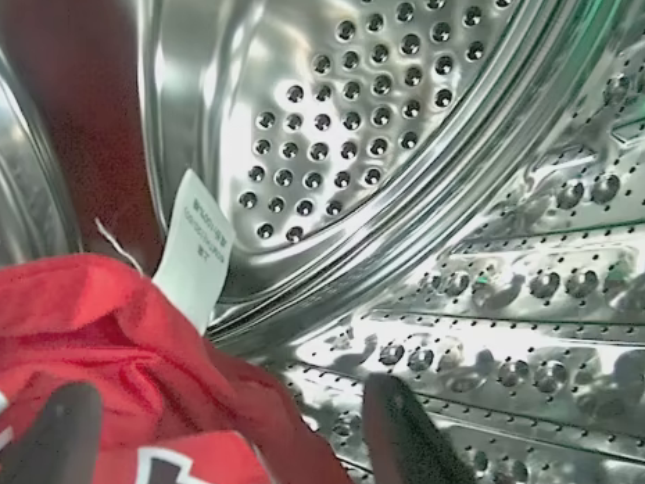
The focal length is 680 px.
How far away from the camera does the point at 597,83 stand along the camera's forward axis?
277mm

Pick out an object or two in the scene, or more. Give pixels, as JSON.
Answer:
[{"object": "small white label", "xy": [196, 244]}]

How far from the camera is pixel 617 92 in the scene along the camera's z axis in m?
0.27

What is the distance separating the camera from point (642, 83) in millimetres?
263

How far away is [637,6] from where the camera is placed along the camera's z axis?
0.27 metres
